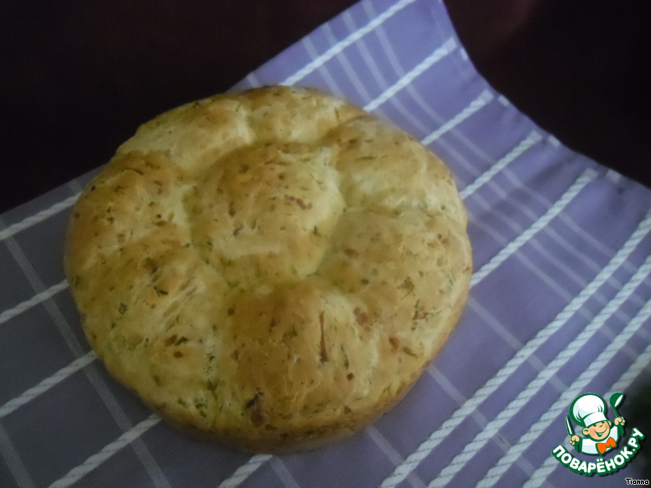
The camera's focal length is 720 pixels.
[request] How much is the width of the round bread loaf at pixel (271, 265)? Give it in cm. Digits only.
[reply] 24.0
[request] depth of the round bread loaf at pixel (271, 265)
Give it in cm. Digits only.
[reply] 42.3
